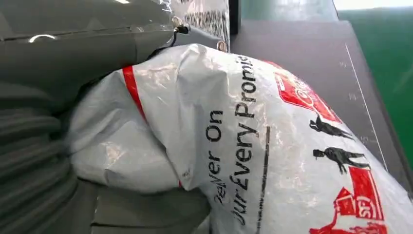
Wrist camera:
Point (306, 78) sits 198 millimetres from the camera.
